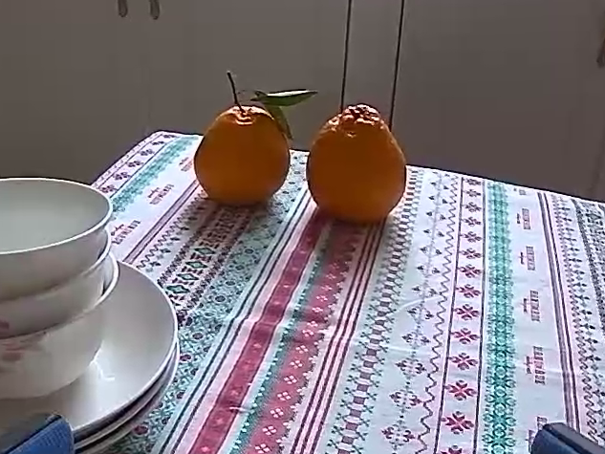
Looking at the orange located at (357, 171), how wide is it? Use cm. Approximately 7.9 cm.
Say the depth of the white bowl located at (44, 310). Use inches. Approximately 12.0 in.
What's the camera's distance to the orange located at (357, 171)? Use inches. Approximately 21.6 in.
